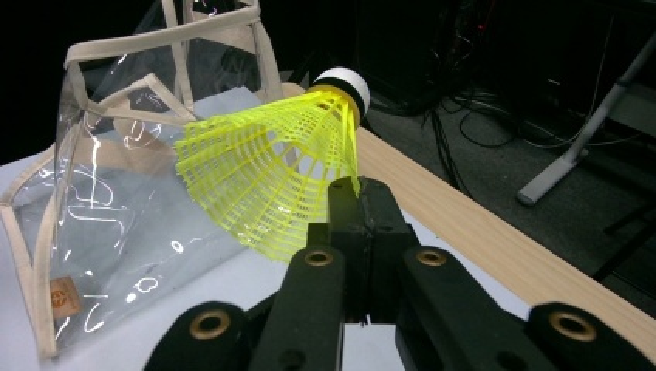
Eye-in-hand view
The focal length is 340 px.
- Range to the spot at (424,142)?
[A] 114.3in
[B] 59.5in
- [B] 59.5in
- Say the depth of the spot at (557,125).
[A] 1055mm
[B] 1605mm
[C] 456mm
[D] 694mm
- [B] 1605mm
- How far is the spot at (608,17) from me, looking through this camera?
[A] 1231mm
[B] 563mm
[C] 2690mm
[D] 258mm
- [A] 1231mm
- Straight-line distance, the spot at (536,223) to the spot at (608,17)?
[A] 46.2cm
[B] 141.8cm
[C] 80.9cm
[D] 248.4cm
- [C] 80.9cm
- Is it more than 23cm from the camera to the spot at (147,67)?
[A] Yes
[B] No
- [A] Yes
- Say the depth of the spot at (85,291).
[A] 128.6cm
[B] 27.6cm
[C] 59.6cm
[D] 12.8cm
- [B] 27.6cm
